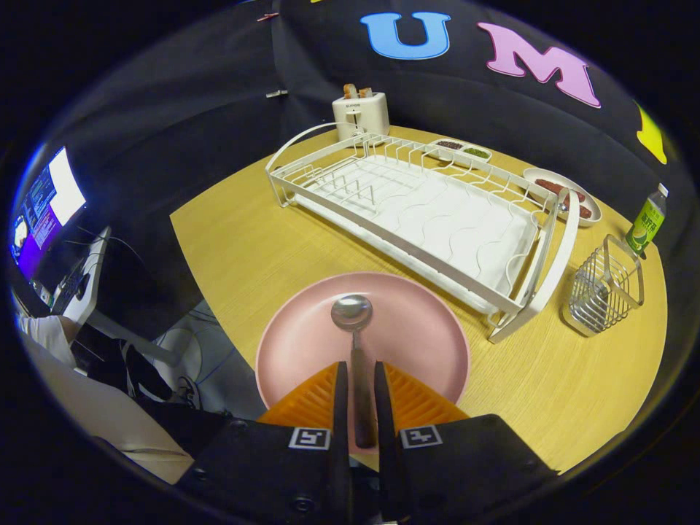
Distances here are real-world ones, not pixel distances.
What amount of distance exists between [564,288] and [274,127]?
3.751ft

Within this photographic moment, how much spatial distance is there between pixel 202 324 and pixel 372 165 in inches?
49.88

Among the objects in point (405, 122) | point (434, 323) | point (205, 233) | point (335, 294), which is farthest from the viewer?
point (405, 122)

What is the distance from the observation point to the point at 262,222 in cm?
39.2

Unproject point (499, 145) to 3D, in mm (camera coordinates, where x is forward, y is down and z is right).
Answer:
(545, -423, 454)

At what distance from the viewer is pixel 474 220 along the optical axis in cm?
31.3

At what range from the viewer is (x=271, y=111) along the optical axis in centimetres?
79.9

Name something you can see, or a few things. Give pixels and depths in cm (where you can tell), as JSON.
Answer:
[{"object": "wooden table", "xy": [238, 248], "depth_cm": 35.4}, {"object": "spoon", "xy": [355, 342]}, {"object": "white dish rack", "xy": [428, 218], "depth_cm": 32.7}, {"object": "oval plate", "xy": [564, 191]}, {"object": "white toaster", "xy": [360, 113], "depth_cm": 45.5}, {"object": "pink plate", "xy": [421, 342], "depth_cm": 20.4}]

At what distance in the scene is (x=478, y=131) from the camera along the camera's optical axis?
55.9 cm

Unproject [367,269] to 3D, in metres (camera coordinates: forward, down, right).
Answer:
(0.286, 0.009, 0.021)

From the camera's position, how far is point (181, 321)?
3.768 feet

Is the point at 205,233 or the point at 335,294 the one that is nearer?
the point at 335,294

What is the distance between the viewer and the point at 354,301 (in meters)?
0.236

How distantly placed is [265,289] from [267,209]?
0.201 m

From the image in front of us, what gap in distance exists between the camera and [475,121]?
0.538 m

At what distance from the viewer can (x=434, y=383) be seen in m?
0.174

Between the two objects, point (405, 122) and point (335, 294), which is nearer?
point (335, 294)

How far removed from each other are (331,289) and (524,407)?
0.244 m
